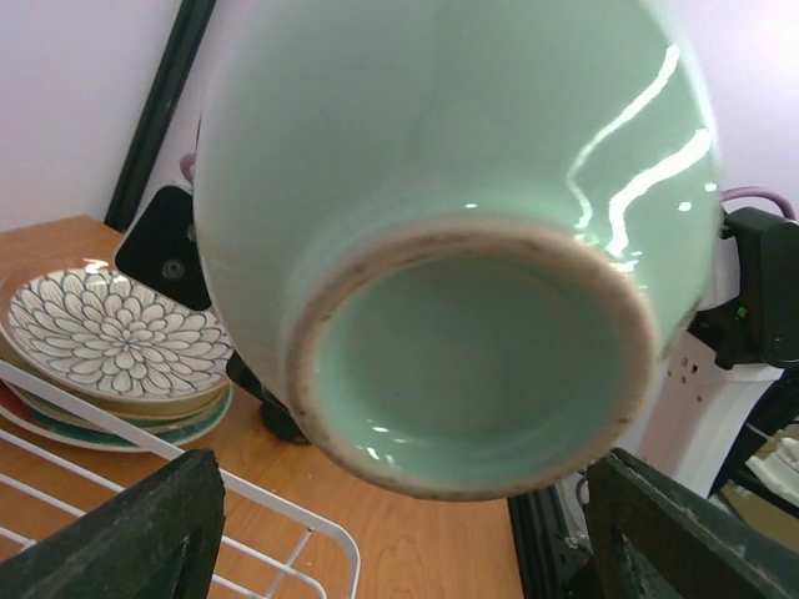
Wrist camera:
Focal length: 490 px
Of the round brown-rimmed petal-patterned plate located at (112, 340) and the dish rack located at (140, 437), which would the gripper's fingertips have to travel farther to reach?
round brown-rimmed petal-patterned plate

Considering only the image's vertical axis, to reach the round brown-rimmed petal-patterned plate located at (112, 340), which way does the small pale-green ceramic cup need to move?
down

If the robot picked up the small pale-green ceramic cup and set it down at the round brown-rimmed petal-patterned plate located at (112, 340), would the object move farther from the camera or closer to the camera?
farther

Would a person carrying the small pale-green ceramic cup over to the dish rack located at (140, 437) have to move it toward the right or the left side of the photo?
left

